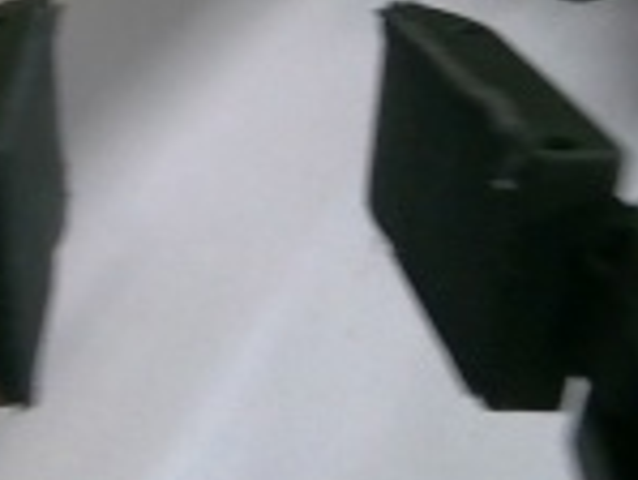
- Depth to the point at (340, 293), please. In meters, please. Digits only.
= 0.288
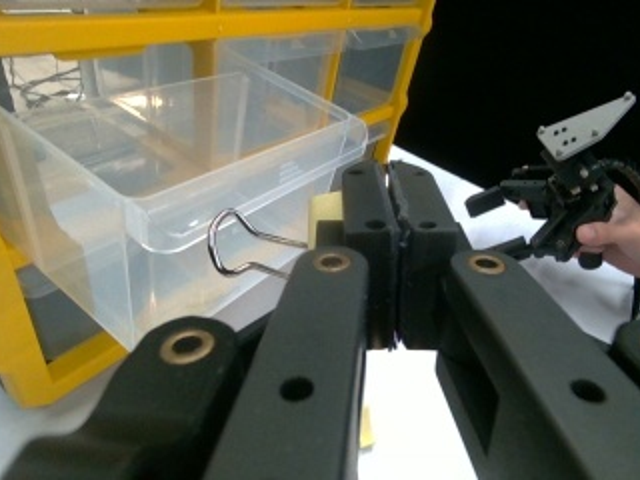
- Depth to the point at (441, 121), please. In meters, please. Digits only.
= 1.063
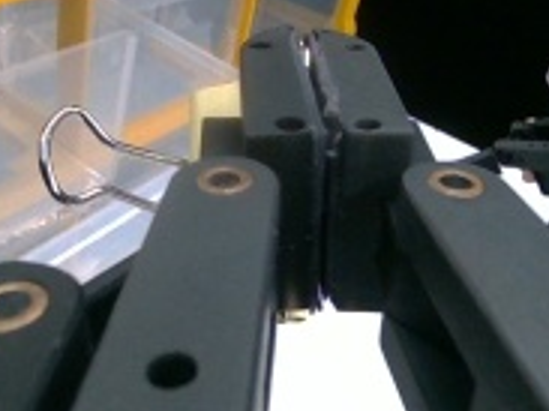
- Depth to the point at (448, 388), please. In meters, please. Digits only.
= 0.077
